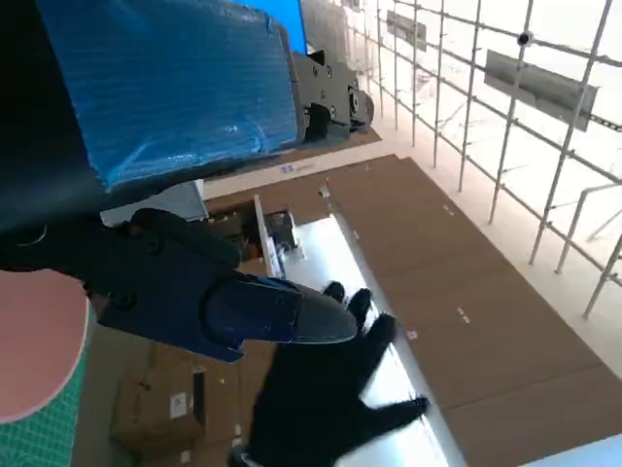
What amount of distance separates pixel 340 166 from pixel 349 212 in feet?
2.510

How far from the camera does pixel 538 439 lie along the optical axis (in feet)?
5.210

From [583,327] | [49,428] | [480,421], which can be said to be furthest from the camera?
[583,327]

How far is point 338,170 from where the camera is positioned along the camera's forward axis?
138.86 inches

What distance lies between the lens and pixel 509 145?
2998 millimetres

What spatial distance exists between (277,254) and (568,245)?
2031mm

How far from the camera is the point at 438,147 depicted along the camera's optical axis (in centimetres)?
377.8

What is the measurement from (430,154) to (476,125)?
1.824 ft

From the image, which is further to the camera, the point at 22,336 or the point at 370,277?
the point at 370,277

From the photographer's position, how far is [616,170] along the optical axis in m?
2.273

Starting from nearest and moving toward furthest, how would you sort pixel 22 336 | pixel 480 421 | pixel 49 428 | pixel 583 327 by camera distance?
1. pixel 22 336
2. pixel 49 428
3. pixel 480 421
4. pixel 583 327

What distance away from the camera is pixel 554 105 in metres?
2.537

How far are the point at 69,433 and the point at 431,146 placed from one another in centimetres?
391.3

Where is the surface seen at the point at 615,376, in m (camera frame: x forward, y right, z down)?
(1.748, 1.416, 0.648)

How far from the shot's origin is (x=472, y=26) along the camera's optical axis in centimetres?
309.1

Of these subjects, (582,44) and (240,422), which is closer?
(240,422)

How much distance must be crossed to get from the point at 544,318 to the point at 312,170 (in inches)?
91.95

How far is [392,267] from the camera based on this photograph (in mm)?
2496

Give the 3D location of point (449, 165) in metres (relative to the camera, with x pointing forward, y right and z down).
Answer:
(3.633, 1.337, -0.669)

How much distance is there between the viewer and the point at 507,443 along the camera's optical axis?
62.82 inches

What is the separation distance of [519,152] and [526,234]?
0.651 meters

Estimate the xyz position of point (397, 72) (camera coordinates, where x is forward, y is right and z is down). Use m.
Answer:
(4.205, 0.980, -1.810)
